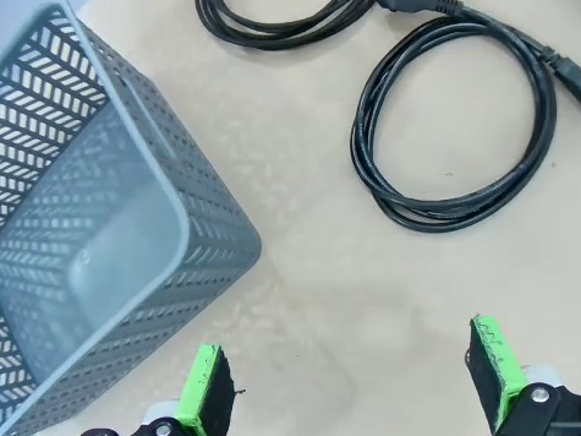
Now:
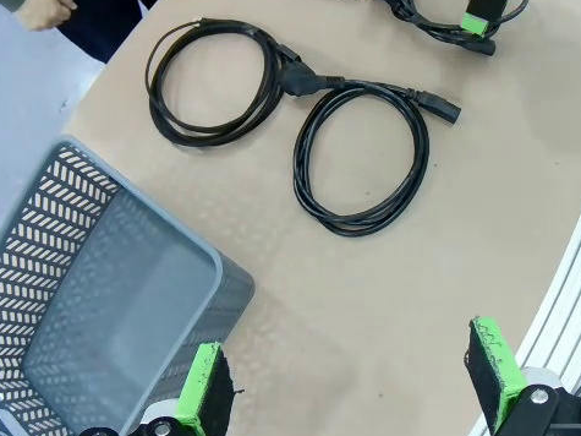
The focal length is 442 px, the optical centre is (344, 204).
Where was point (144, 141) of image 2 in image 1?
[181, 24]
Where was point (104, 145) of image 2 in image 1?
[134, 19]
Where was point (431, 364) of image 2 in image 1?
[454, 428]
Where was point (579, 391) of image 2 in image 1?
out of view
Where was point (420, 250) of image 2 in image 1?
[495, 276]
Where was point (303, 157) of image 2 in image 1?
[376, 98]
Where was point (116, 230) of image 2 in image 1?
[117, 128]
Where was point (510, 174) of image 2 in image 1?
out of view
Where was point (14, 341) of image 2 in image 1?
out of view
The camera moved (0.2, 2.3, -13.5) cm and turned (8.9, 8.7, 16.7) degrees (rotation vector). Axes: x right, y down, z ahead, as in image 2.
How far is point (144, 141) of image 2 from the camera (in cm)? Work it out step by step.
Match in image 1: (181, 24)
Lens distortion: too large to triangulate
Depth ≈ 48.0 cm
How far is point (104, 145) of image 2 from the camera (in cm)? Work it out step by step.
Match in image 1: (134, 19)
Lens distortion: too large to triangulate
Depth ≈ 48.4 cm
